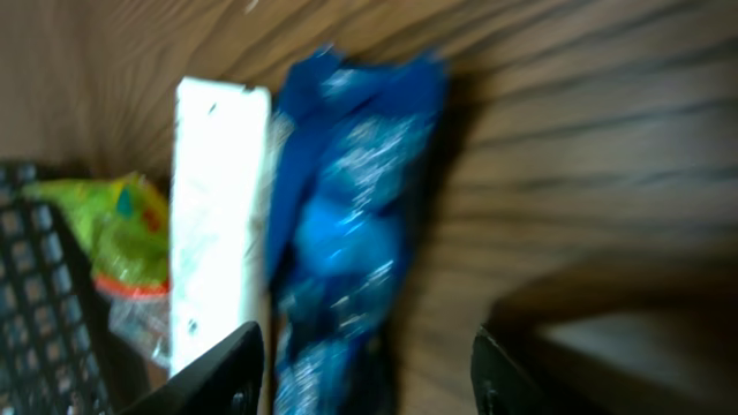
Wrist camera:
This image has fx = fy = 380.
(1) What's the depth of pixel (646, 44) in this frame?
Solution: 6.3 cm
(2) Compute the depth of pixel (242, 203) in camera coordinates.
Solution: 14.9 cm
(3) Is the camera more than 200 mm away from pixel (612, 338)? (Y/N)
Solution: N
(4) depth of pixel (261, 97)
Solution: 13.9 cm
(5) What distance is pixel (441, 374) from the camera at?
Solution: 11.4 cm
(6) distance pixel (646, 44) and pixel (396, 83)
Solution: 4.5 cm
